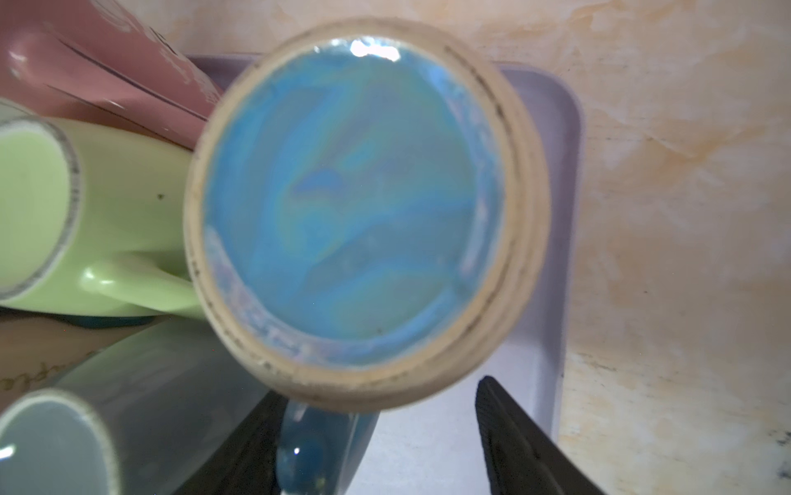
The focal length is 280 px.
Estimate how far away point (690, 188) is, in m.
0.15
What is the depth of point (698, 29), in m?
0.16
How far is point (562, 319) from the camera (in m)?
0.15
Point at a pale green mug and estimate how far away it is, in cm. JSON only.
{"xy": [92, 182], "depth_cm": 8.6}
